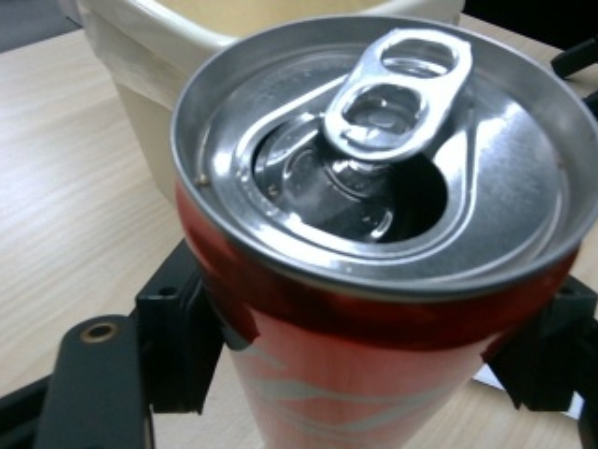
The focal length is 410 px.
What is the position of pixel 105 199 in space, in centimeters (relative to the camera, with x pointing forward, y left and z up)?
(29.3, 13.7, 1.8)

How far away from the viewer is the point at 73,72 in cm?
40.2

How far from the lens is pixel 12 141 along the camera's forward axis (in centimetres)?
33.2

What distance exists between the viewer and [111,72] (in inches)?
7.80

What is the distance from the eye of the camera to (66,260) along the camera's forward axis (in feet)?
0.846

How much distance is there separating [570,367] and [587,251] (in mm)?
249

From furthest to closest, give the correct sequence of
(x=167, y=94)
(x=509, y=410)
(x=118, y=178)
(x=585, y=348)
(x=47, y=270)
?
1. (x=118, y=178)
2. (x=47, y=270)
3. (x=509, y=410)
4. (x=167, y=94)
5. (x=585, y=348)

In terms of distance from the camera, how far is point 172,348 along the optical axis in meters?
0.073

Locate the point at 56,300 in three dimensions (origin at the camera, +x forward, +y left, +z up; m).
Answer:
(0.240, 0.141, -0.044)

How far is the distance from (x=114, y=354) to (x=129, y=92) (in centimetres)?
20.3

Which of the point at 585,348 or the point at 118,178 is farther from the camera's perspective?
the point at 118,178

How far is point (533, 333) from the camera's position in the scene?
0.232 feet

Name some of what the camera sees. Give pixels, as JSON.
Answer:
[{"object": "can", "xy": [389, 158]}]

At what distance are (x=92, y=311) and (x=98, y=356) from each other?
196mm

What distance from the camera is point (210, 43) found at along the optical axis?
13.5 cm

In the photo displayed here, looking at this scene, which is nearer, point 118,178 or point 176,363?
point 176,363

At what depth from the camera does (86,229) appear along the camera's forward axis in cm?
27.5

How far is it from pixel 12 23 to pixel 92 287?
2.206 m
